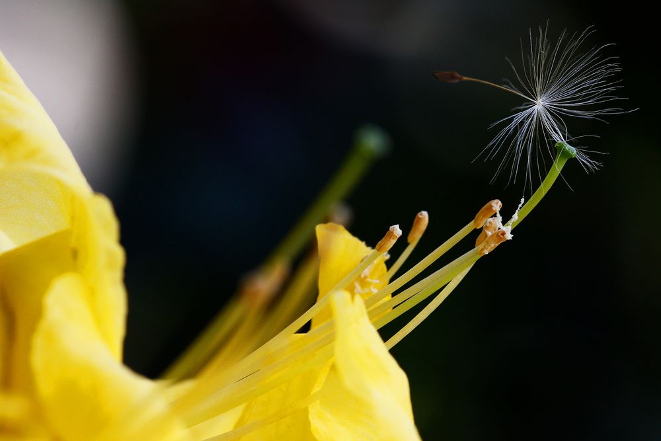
In reality, the dandelion seed located at [550, 100] is 0.012 m wide.
The dandelion seed located at [550, 100] sits 0.109 m from the camera.
The z-distance from the camera to the yellow petal located at [344, 263] is 0.105 m.
The estimated depth of the yellow filament located at [420, 266] from the camera is 0.095 m.
The estimated depth of the green stem located at [334, 190] from the camera is 0.102 m.
